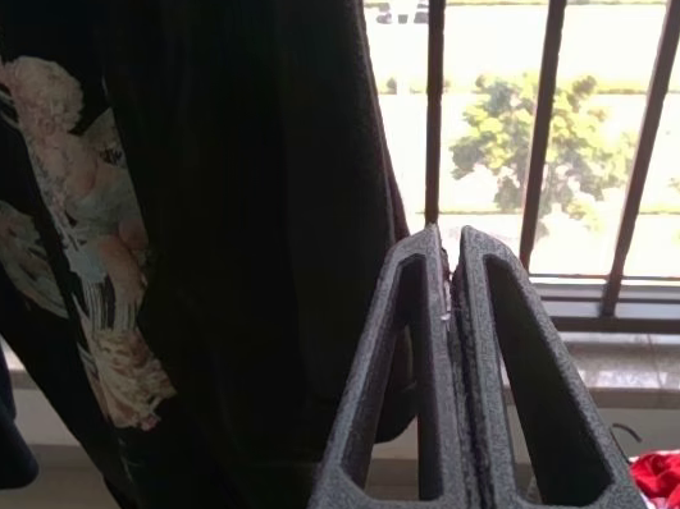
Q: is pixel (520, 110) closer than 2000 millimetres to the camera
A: yep
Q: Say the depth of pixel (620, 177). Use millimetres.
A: 1048 millimetres
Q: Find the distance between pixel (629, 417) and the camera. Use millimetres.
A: 1170 millimetres
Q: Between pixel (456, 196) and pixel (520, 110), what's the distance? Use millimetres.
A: 151 millimetres
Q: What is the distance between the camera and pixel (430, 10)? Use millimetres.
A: 897 millimetres
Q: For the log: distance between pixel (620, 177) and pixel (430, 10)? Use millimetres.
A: 340 millimetres
